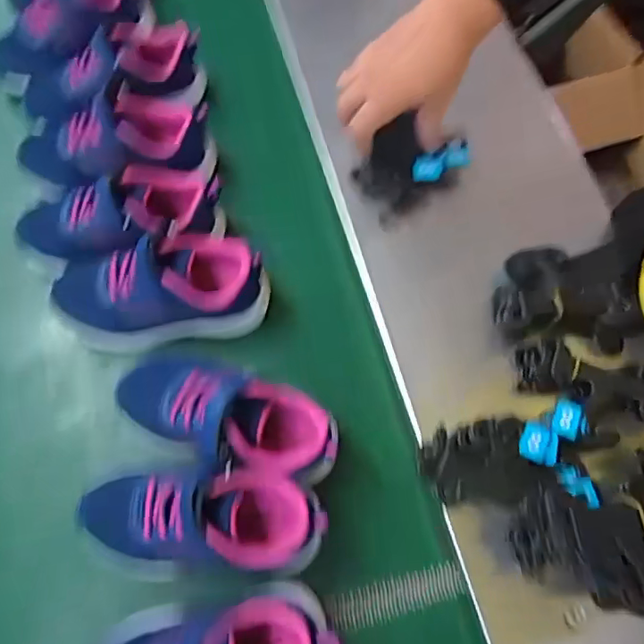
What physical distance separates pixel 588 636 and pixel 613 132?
115.8 centimetres

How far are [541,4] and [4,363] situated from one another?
946mm

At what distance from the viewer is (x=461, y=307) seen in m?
0.790

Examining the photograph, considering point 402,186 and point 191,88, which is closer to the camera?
point 402,186

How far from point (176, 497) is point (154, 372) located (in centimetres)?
9.9

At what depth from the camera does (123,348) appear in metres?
0.453

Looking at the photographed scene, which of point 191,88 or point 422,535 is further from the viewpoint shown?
point 191,88

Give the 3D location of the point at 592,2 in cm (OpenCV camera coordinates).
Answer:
(18.4, -21.8, 36.8)

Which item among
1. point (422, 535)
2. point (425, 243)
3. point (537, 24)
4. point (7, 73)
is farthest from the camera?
point (425, 243)

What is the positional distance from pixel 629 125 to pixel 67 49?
3.900 feet

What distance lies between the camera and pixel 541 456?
0.384 meters

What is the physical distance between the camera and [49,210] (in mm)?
466

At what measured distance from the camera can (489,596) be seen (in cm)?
42.5

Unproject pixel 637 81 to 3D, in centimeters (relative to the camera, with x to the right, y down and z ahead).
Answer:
(70.2, -53.4, 120.2)

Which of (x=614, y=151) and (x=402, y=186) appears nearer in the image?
(x=402, y=186)

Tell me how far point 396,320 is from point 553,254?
1.163 ft

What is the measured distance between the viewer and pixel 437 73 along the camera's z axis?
1.326 ft

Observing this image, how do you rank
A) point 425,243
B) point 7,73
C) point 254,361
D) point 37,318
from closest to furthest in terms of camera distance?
point 254,361
point 7,73
point 425,243
point 37,318

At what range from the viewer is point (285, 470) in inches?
14.75

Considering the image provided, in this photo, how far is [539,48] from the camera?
0.386 m

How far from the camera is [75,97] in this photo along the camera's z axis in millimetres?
504

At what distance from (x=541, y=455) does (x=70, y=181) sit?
457 millimetres

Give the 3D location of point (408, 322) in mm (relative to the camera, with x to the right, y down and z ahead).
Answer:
(126, 0, 789)
